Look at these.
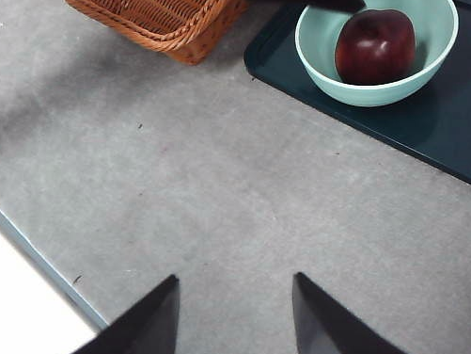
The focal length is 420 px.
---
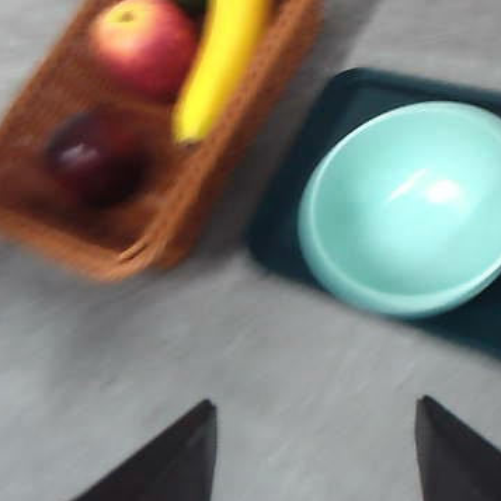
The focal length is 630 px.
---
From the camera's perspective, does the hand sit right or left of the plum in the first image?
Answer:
left
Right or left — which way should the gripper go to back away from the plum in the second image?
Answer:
right
